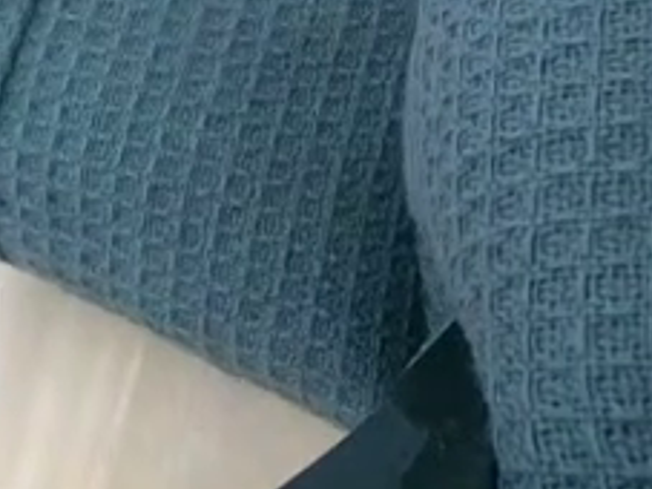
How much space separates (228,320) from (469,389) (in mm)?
49

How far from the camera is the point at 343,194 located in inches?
4.57

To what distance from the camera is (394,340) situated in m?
0.11

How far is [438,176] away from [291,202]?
37mm

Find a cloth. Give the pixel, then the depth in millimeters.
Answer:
(176, 21), 125 millimeters

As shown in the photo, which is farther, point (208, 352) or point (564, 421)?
point (208, 352)

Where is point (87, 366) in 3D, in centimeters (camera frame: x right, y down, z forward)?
(-3.2, 1.7, 14.3)

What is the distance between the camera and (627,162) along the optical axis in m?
0.07

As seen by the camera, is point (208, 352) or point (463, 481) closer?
point (463, 481)

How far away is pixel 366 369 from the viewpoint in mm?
112

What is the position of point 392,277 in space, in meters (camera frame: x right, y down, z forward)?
(0.008, 0.004, 0.113)

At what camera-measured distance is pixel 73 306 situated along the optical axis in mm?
146

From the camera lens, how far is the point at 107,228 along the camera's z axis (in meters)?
0.12

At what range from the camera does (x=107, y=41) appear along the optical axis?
12.6 cm

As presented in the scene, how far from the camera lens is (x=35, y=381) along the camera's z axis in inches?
5.73

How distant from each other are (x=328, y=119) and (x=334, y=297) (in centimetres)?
2.2

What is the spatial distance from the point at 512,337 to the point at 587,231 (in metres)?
0.01
